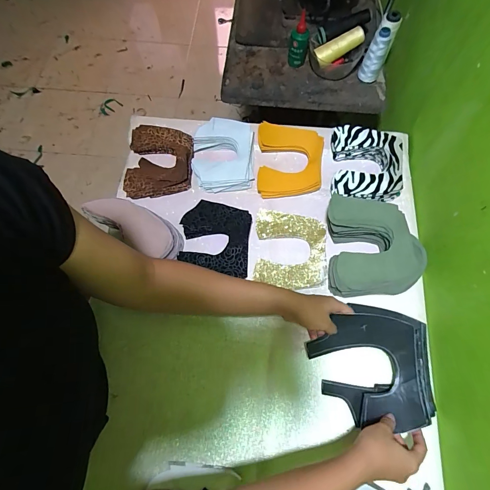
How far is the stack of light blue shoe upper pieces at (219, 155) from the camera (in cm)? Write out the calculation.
Endpoints: (222, 118), (222, 192)
True size ≈ 15.3 cm
Apparent size = 192 − 118 = 74 px
Focal length ≈ 310 px
Distance from the camera = focal length × true size ÷ apparent size = 310 × 15.3 ÷ 74 = 64.1 cm
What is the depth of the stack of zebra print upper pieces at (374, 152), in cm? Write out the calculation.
Endpoints: (366, 127), (366, 199)
True size ≈ 14.2 cm
Apparent size = 199 − 127 = 72 px
Distance from the camera = focal length × true size ÷ apparent size = 310 × 14.2 ÷ 72 = 61.1 cm
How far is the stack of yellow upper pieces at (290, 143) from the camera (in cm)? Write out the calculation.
Endpoints: (265, 121), (265, 198)
True size ≈ 15.8 cm
Apparent size = 198 − 121 = 77 px
Distance from the camera = focal length × true size ÷ apparent size = 310 × 15.8 ÷ 77 = 63.6 cm
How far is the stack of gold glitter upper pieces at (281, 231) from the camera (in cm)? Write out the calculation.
Endpoints: (290, 213), (290, 289)
True size ≈ 14.2 cm
Apparent size = 289 − 213 = 76 px
Distance from the camera = focal length × true size ÷ apparent size = 310 × 14.2 ÷ 76 = 57.9 cm
